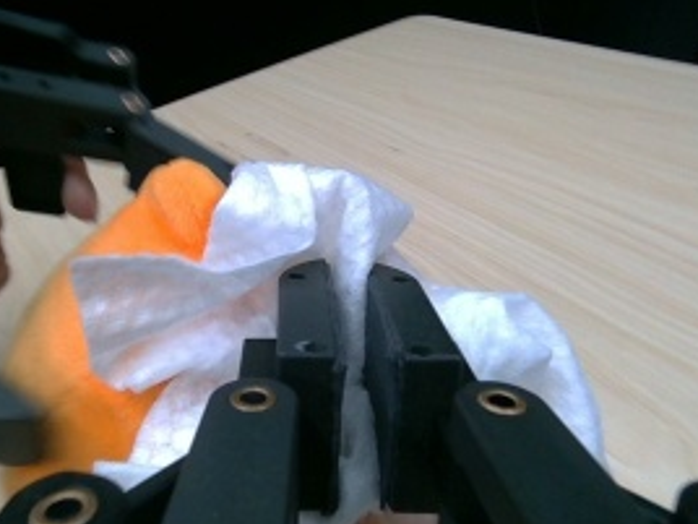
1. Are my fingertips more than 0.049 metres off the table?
Yes.
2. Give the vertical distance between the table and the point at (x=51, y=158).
0.123 metres.
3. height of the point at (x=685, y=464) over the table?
0.000 metres.
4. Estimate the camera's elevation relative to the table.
0.190 metres.
